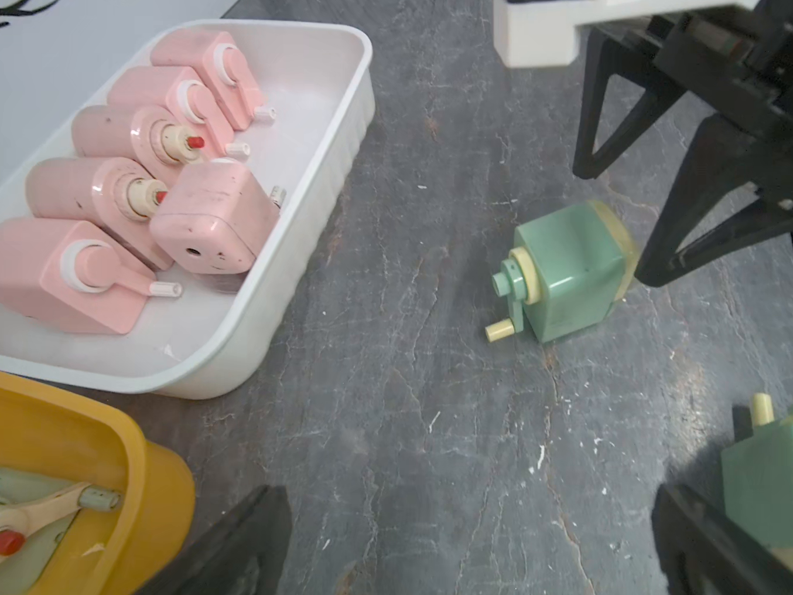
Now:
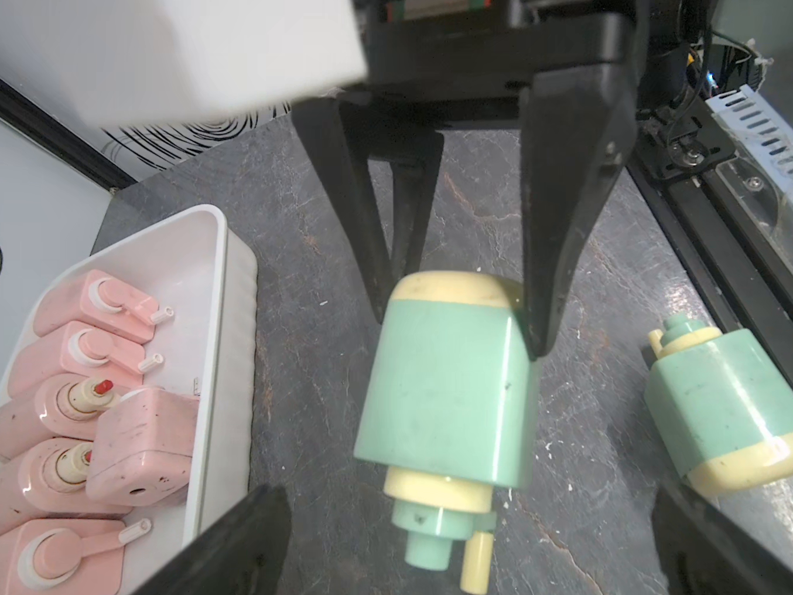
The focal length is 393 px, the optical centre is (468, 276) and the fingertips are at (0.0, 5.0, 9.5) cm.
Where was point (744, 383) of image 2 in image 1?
out of view
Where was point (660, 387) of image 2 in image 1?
[782, 450]
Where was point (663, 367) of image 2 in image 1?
out of view
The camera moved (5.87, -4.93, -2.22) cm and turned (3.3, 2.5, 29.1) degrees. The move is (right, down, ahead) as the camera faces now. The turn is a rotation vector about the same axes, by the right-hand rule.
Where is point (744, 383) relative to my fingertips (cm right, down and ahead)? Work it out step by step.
Same point in image 1: out of view, so can't triangulate
Estimated depth: about 19.2 cm
Right of the camera: about 13.5 cm
Down from the camera: about 4.9 cm
From the fingertips = (right, down, depth) - fingertips = (13.5, 4.9, 19.2) - (0.0, 5.0, 9.5) = (13.5, -0.1, 9.7) cm
If I closed now, would that point be between the fingertips? no
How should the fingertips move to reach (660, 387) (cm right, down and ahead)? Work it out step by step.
Same point in image 1: (782, 450)
Lens distortion: small
With the camera's turn undone = (782, 450) rotated by (-3.3, -2.5, -29.1) degrees = (808, 301)
Parallax in x = 808 - 660 = 148 px
Pixels from centre = 808 - 468 = 340 px
Depth = (focal length * move right - pixels from centre * move ahead) / parallax = (393 * 5.87 - 340 * (-2.22)) / 148 = (2306.91 - (-754.8)) / 148 = 3061.71 / 148 = 20.7 cm
Right of the camera: about 10.2 cm
Down from the camera: about 5.5 cm
From the fingertips = (right, down, depth) - fingertips = (10.2, 5.5, 20.7) - (0.0, 5.0, 9.5) = (10.2, 0.5, 11.2) cm
If I closed now, would that point be between the fingertips? no
